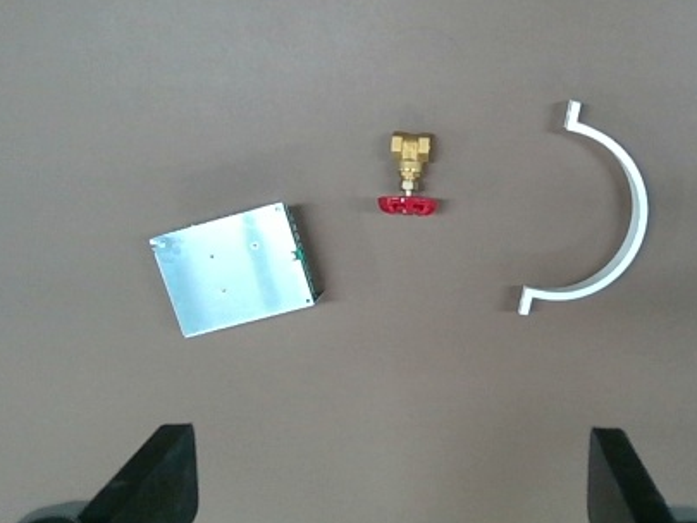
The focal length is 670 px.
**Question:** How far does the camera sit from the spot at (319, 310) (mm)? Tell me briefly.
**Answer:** 659 millimeters or so.

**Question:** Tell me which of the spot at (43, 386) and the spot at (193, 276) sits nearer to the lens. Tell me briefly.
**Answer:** Going with the spot at (193, 276).

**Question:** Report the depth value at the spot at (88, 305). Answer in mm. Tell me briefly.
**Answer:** 699 millimeters.

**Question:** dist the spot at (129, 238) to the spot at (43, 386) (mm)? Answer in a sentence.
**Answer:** My estimate is 185 millimeters.

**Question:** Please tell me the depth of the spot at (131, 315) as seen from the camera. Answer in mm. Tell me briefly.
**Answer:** 694 millimeters or so.

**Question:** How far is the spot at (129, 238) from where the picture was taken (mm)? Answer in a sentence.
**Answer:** The camera is 675 millimeters from the spot at (129, 238).

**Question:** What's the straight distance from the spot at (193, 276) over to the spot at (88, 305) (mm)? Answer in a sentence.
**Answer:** It comes to 137 millimeters.

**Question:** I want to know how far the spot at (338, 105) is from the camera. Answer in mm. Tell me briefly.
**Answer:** Looks like 609 millimeters.

